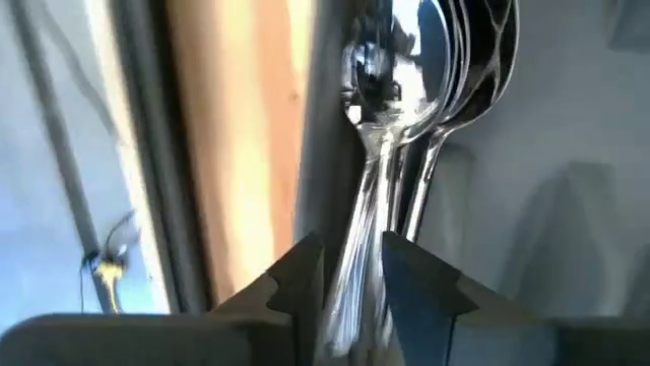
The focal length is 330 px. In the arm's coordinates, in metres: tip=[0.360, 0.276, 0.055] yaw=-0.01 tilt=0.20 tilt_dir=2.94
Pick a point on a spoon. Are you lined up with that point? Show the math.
Spoon: pixel (371, 203)
Going straight down, the gripper lands at: (367, 206)
Offset right in the picture ≈ 0.002 m
Offset up in the picture ≈ 0.001 m
Picture right, in the arm's axes = (cos(yaw), sin(yaw)) = (cos(-0.01), sin(-0.01)) = (1.000, -0.010)
Picture up, in the arm's axes = (-sin(yaw), cos(yaw)) = (0.010, 1.000)
Move = offset right * picture right + offset up * picture up = 0.002 * (1.000, -0.010) + 0.001 * (0.010, 1.000) = (0.002, 0.001) m
Goal = tip + move = (0.360, 0.276) + (0.002, 0.001) = (0.362, 0.277) m
Length of the move = sqrt(0.002^2 + 0.001^2) = 0.002 m
Lined up (within 0.02 m)? 0.002 < 0.02, so yes
